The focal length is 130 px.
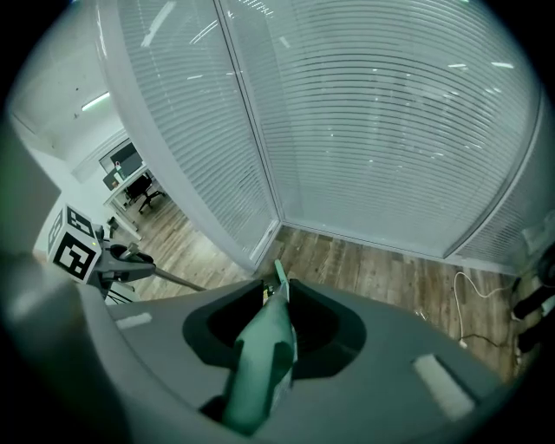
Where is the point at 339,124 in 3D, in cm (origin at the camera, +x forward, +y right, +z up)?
(40.4, 23.3, 35.1)

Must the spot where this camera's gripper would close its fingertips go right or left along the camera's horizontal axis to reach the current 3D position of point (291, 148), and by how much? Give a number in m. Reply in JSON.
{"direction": "right", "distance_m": 0.076}

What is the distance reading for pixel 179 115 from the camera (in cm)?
28.0

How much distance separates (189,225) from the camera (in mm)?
1314

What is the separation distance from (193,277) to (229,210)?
70.6 centimetres

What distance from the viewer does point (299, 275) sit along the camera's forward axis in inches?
29.38

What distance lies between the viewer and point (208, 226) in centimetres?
46.2

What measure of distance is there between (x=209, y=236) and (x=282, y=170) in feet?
1.614

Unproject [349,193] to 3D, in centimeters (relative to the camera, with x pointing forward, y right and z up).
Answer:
(60.7, 36.1, 12.3)

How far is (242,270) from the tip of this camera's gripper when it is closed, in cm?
82.5

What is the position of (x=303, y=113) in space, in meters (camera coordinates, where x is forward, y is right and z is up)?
(0.429, 0.105, 0.411)

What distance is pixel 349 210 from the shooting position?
2.231 ft

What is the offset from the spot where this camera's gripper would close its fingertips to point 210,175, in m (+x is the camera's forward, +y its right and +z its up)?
(0.344, -0.244, 0.213)

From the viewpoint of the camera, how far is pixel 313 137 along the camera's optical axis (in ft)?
1.601

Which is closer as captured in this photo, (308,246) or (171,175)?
(171,175)

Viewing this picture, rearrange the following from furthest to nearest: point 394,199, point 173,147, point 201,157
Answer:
point 394,199 → point 201,157 → point 173,147

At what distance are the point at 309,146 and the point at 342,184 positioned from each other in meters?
0.241

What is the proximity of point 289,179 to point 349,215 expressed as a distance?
402mm

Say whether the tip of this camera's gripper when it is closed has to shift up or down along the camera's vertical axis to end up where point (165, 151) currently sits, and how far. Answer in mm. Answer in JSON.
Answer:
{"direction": "up", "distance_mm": 234}

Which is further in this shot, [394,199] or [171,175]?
[394,199]

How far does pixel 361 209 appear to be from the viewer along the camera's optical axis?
0.636m

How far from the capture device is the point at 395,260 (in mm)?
641

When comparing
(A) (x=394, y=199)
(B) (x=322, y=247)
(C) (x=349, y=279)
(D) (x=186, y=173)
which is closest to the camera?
(D) (x=186, y=173)

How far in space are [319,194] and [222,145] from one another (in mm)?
534

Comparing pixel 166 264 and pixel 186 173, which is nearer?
pixel 186 173

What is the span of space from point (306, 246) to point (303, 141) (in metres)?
0.634

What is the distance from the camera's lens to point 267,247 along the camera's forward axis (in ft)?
2.999
